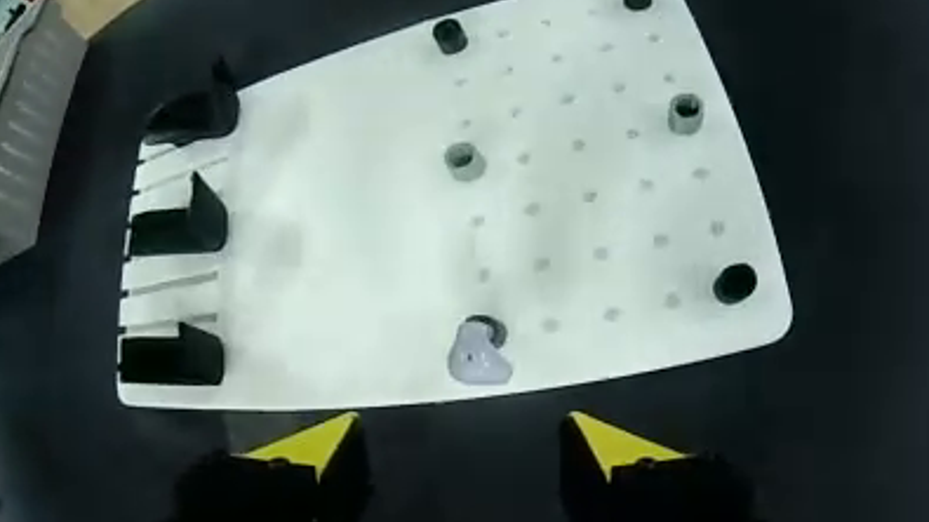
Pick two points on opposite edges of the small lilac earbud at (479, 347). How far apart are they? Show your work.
Physical size ≈ 1.9 cm
Edges: (479, 318), (479, 386)
Size in pixels = 386 - 318 = 68 px
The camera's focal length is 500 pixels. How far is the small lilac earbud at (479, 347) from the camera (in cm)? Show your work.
Distance from the camera = focal length × physical size / size in pixels = 500 × 1.9 / 68 = 14.0 cm
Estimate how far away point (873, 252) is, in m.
0.135
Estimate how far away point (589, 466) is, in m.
0.090
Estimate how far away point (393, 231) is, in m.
0.181
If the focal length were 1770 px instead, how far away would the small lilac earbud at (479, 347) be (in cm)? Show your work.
Distance from the camera = focal length × physical size / size in pixels = 1770 × 1.9 / 68 = 49.5 cm
